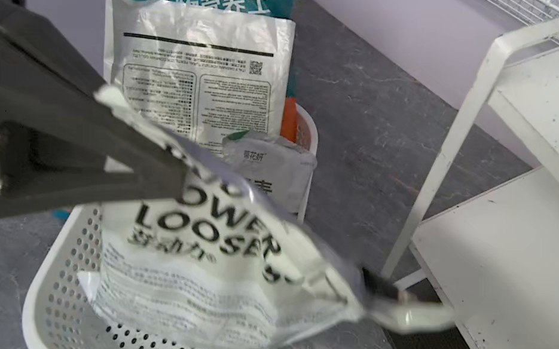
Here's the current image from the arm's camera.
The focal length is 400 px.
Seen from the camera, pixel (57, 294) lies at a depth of 43.6 cm.
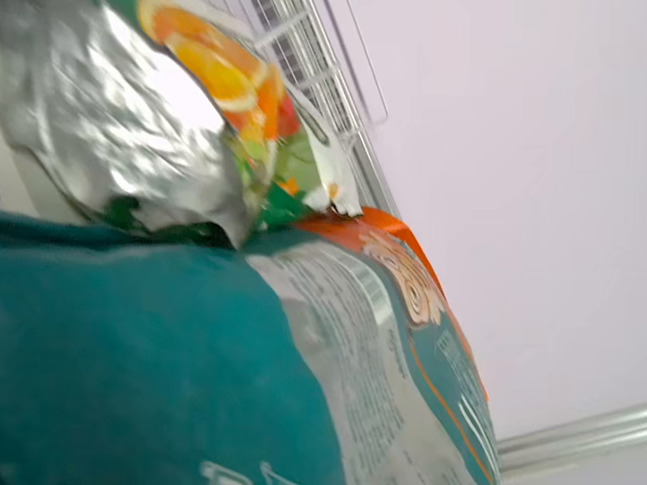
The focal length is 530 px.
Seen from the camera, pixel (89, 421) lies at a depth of 10.4 cm.
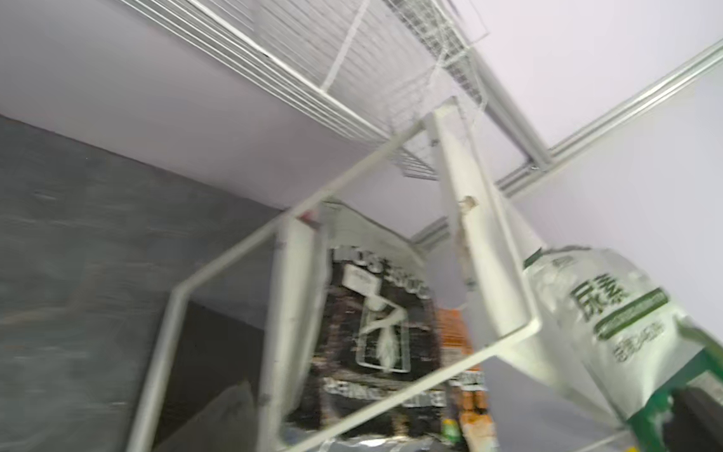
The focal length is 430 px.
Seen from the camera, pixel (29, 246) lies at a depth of 44.9 cm.
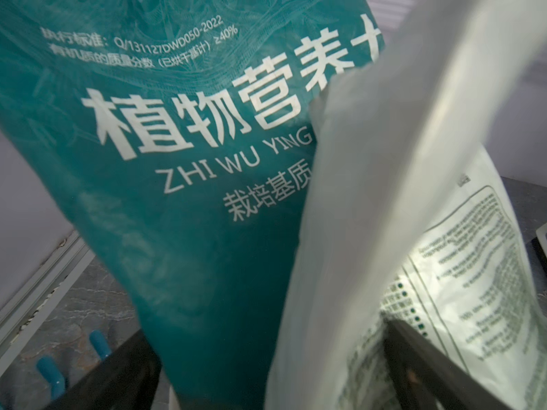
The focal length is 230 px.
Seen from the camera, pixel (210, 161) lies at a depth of 9.3 cm.
